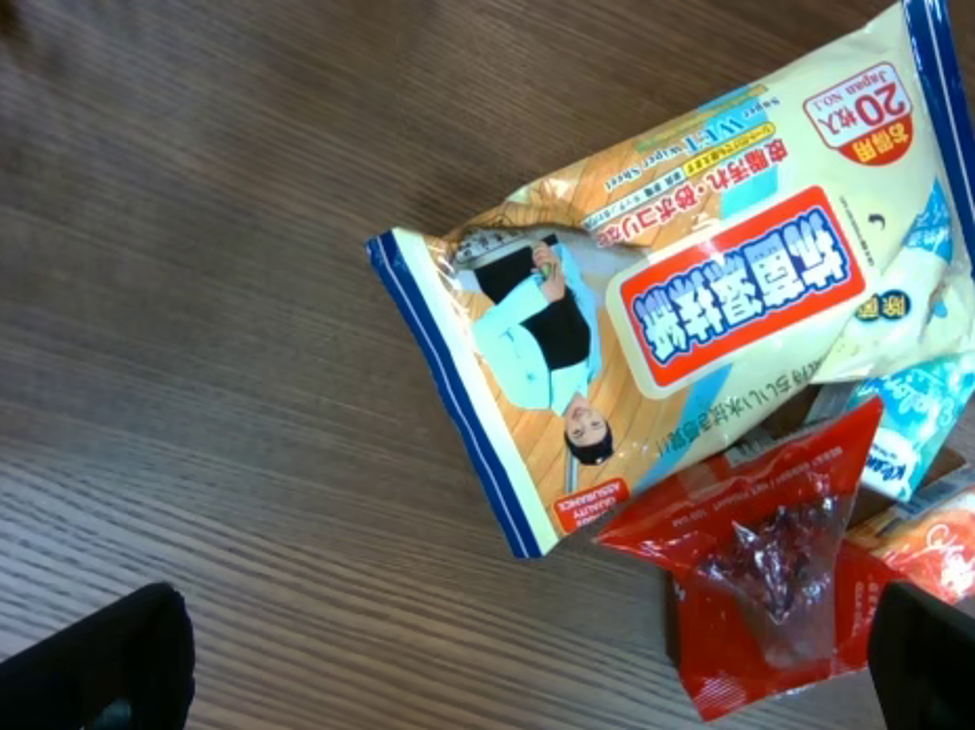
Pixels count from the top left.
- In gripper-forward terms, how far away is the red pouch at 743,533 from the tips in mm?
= 121
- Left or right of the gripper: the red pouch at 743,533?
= right
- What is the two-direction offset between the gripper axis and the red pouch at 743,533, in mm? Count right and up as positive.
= (75, -82)
